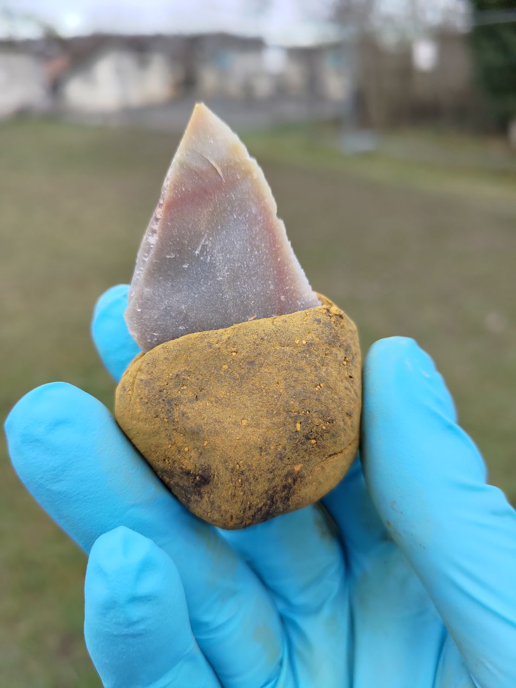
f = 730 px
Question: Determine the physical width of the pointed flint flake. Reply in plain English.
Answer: Approximately 1.6 inches.

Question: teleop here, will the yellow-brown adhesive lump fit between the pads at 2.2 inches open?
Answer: yes

